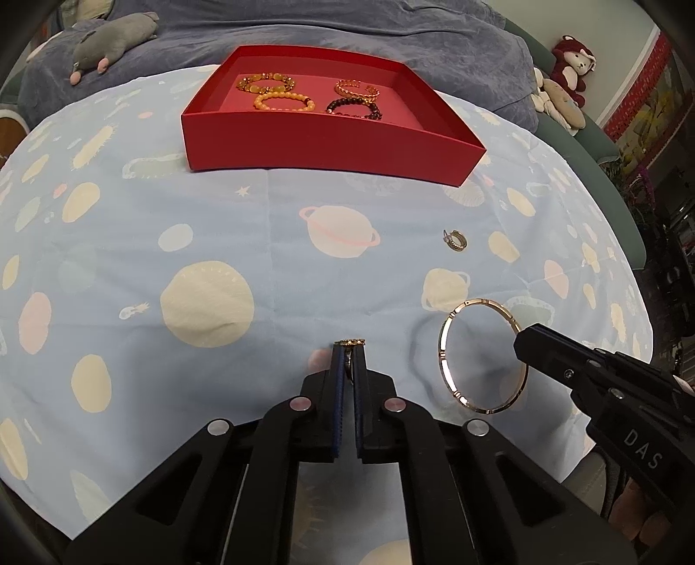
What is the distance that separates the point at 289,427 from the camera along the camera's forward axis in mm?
67

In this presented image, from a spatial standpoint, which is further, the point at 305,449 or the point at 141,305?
the point at 141,305

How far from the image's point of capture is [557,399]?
145mm

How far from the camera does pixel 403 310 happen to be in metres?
0.15

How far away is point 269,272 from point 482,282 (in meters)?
0.14

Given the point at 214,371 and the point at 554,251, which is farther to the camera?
the point at 554,251

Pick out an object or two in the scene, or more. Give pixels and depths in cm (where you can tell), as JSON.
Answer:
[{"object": "dusky blue blanket", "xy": [347, 31]}, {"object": "shallow red box", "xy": [329, 144], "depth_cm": 17.1}, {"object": "gold chain cuff", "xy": [356, 88]}, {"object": "grey plush mouse", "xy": [110, 44]}]

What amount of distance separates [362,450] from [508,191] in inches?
12.18

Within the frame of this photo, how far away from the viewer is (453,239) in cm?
19.0

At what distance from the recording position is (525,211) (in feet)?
0.82

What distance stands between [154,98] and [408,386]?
41.2 cm

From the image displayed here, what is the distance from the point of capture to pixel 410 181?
212 millimetres

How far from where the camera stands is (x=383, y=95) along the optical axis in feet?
0.99

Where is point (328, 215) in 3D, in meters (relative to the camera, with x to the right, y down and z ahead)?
(-0.013, -0.044, 0.172)

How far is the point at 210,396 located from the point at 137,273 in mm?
84

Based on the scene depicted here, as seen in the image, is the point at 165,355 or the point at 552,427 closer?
the point at 165,355

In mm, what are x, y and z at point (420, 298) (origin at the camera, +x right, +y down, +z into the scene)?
(44, 10, 159)

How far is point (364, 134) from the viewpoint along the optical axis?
6.59 inches
